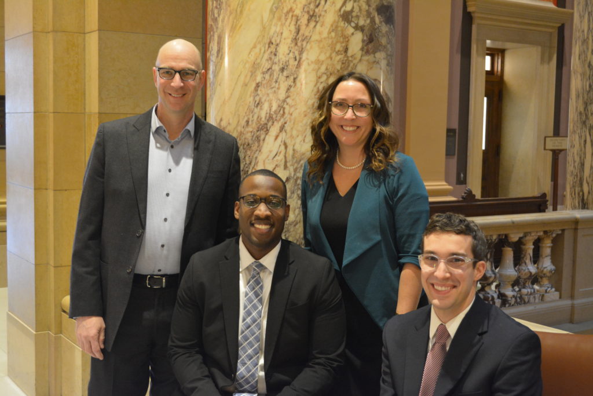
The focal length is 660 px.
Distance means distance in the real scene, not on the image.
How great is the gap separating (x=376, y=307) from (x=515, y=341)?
609mm

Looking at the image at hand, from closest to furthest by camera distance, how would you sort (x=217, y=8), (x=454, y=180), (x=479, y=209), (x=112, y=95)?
(x=217, y=8) < (x=112, y=95) < (x=479, y=209) < (x=454, y=180)

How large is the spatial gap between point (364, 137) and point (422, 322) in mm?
728

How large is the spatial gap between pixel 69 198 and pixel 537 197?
4.62m

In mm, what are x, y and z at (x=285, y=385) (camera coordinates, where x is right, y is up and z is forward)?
(-38, -664, 2354)

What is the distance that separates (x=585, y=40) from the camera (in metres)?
7.23

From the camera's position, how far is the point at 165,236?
2.63 meters

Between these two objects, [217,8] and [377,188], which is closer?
[377,188]

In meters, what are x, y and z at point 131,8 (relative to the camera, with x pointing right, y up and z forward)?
(-1.06, 1.22, 4.28)

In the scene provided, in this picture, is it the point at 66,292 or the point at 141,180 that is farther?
the point at 66,292

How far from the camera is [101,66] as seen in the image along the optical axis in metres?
4.22

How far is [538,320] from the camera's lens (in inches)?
245

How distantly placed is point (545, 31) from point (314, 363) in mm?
10558

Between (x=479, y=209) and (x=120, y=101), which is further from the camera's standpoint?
(x=479, y=209)

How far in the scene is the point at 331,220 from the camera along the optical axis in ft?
7.91

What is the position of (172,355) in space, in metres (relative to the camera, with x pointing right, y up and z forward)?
(-0.45, -0.57, 2.41)

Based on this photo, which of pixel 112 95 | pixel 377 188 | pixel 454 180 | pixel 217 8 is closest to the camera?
pixel 377 188

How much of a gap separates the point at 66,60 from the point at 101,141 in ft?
6.33

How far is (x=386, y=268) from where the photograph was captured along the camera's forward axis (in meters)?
2.37

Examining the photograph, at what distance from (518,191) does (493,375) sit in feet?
34.2

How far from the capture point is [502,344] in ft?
6.13

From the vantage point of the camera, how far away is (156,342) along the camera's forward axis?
105 inches

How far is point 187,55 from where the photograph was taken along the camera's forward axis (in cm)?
255
